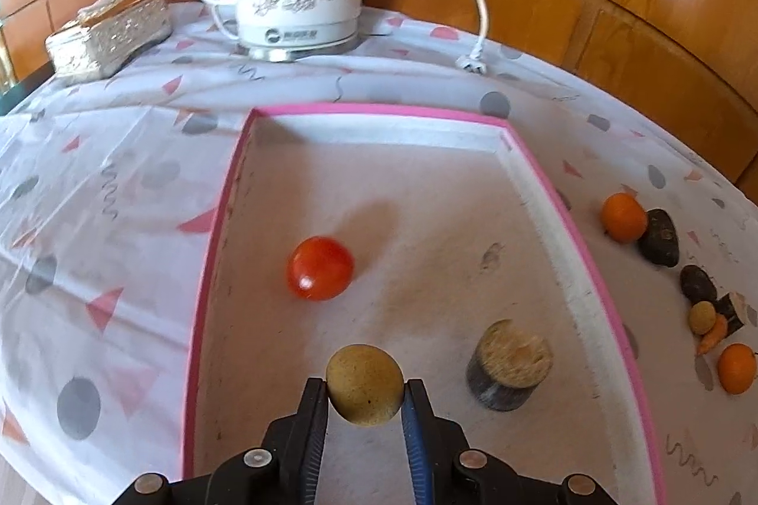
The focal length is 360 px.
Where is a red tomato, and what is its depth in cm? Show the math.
Pixel: (321, 264)
Edges: (286, 268), (353, 268)
Size in the image = 353 - 286 = 67 px
Physical size ≈ 2.9 cm
Depth = focal length × physical size / size in the image = 360 × 2.9 / 67 = 15.6 cm
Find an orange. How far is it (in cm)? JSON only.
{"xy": [622, 214], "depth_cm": 21.2}
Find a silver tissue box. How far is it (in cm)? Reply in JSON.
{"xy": [111, 30], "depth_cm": 29.4}
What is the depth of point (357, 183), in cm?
21.8
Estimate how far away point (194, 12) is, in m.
0.424
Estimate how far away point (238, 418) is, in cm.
13.7
